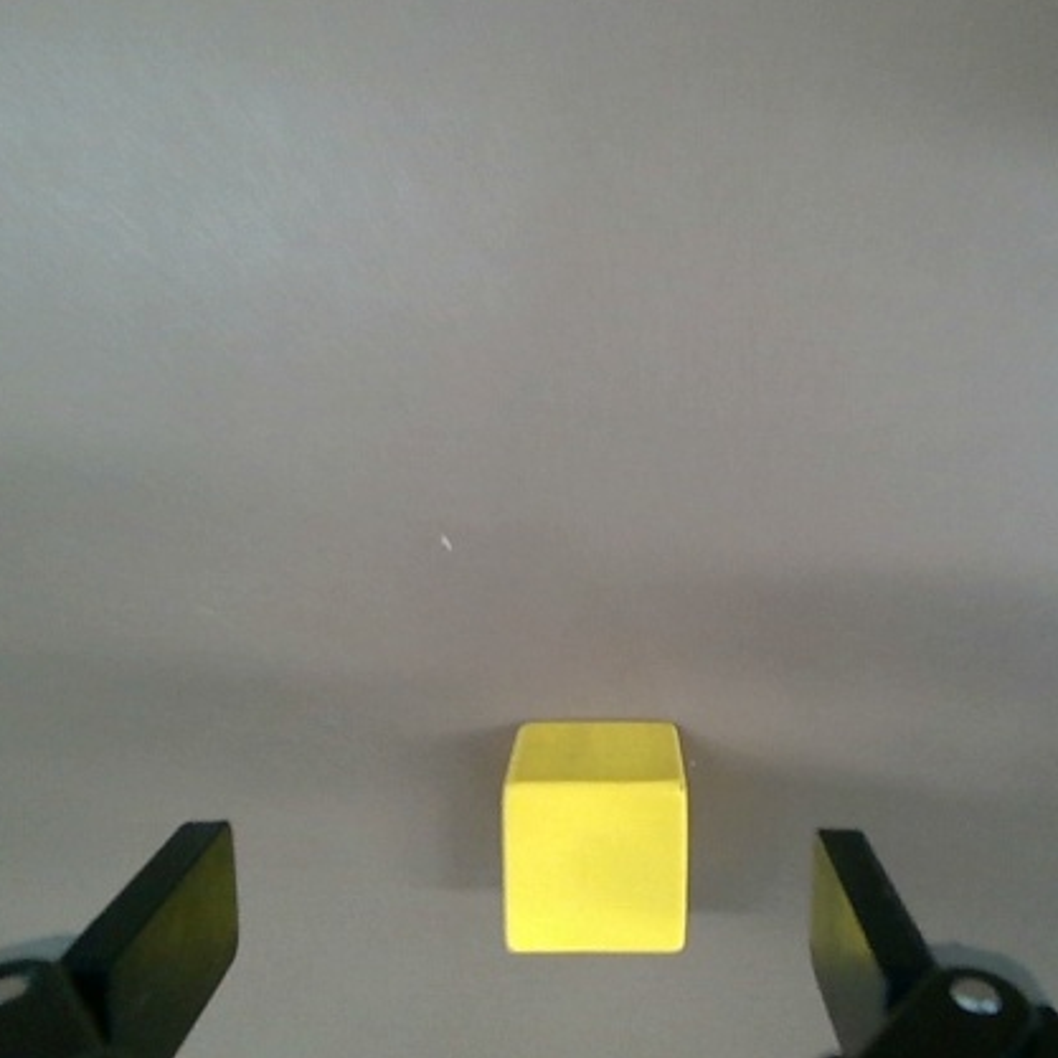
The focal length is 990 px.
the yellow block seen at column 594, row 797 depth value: 26cm
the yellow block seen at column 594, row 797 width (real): 5cm
